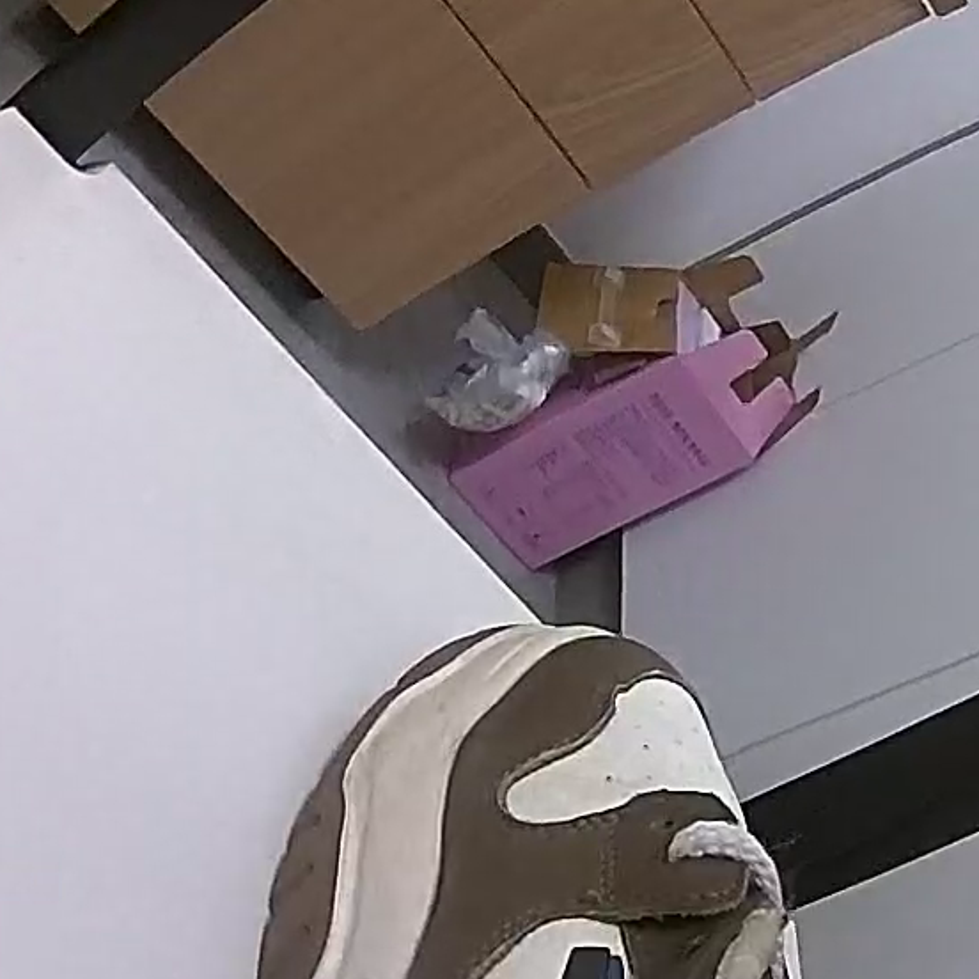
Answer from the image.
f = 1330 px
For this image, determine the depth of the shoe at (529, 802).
Maybe 20.6 cm.
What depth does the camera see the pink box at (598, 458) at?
Estimated at 117.4 cm.
